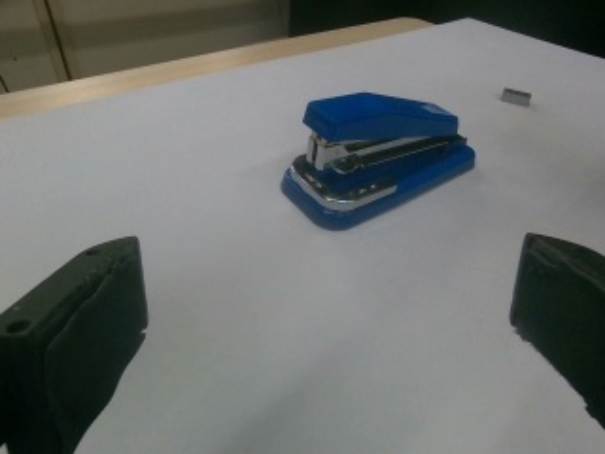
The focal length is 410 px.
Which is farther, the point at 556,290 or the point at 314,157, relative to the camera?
the point at 314,157

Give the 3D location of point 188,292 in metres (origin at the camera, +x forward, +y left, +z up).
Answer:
(0.189, 0.053, -0.030)

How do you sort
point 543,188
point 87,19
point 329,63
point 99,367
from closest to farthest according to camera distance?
point 99,367
point 543,188
point 329,63
point 87,19

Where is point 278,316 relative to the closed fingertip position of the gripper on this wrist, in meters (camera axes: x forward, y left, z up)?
(0.070, 0.016, -0.033)

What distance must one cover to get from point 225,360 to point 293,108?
0.229 m

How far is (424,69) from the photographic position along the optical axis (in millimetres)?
423

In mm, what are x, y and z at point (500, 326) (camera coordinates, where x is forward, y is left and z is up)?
(190, -90, -45)

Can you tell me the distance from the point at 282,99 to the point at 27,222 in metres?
0.215

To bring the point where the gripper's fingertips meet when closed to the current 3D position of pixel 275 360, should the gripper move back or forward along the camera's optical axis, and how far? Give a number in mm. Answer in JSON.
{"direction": "forward", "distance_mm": 54}

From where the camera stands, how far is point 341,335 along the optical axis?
0.179 metres

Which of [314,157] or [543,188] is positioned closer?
[314,157]

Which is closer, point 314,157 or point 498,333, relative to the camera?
point 498,333

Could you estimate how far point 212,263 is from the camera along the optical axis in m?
0.204

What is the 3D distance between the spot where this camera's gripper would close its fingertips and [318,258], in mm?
99

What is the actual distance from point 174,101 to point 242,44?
4.851 ft

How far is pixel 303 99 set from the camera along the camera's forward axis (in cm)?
35.1

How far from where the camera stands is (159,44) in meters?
1.432

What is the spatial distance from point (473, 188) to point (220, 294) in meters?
0.179

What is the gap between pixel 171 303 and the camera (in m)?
0.184

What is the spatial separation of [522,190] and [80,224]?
0.892 ft

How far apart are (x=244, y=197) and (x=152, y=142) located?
0.089 m

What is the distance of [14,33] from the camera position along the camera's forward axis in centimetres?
112.0

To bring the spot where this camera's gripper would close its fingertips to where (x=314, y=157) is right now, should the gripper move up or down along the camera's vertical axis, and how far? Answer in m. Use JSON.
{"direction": "up", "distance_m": 0.045}

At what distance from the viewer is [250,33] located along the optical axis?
1654mm

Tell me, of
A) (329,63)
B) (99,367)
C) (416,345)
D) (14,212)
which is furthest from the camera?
(329,63)

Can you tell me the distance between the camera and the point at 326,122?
0.207 m

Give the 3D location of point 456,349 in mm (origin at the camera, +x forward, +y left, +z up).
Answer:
(179, -66, -53)
